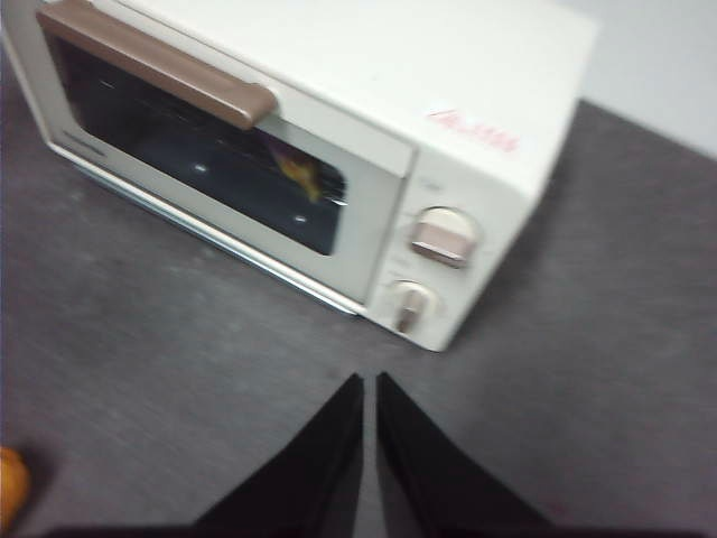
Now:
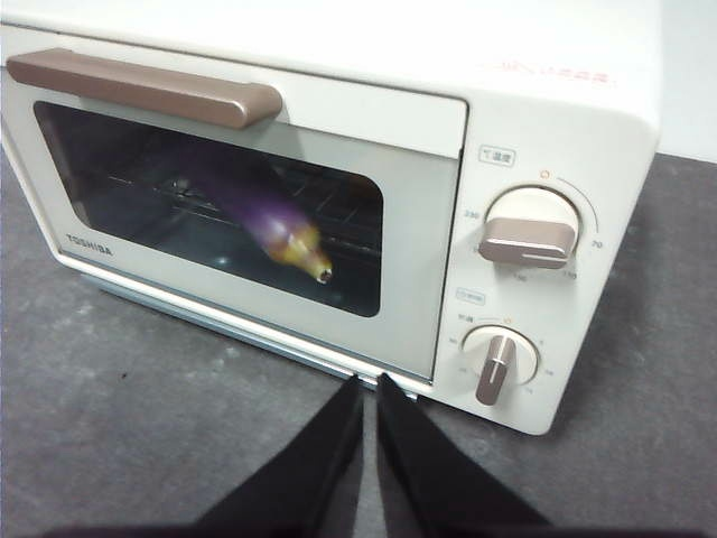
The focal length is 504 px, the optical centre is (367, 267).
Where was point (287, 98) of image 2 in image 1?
[282, 101]
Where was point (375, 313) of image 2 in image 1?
[328, 253]
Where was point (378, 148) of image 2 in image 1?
[347, 154]
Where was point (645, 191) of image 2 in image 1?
[578, 141]
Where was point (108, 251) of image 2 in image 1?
[101, 153]
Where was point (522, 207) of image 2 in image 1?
[443, 221]
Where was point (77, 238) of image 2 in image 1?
[73, 136]
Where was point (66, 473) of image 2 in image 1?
[79, 339]
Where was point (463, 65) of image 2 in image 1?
[419, 111]
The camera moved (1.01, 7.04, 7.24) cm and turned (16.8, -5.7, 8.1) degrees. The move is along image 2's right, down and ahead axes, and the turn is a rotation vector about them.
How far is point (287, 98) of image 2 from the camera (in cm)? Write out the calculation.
Match in image 1: (282, 101)
Lens distortion: small
Corrected for the turn = (282, 101) rotated by (-16.8, 5.7, -8.1) degrees = (325, 264)
Disparity in y = 264 − 98 = 166 px
Pixels from centre = 264 − 267 = -3 px
Depth = (focal length × move down − pixels from centre × move ahead) / disparity = (504 × 7.04 − (-3) × 7.24) / 166 = (3548.16 − (-21.72)) / 166 = 3569.88 / 166 = 21.5 cm
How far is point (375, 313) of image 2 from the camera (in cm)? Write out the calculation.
Match in image 1: (328, 253)
Lens distortion: small
Corrected for the turn = (328, 253) rotated by (-16.8, 5.7, -8.1) degrees = (387, 406)
Disparity in y = 406 − 313 = 93 px
Pixels from centre = 406 − 267 = 139 px
Depth = (focal length × move down − pixels from centre × move ahead) / disparity = (504 × 7.04 − 139 × 7.24) / 93 = (3548.16 − 1006.36) / 93 = 2541.8 / 93 = 27.3 cm
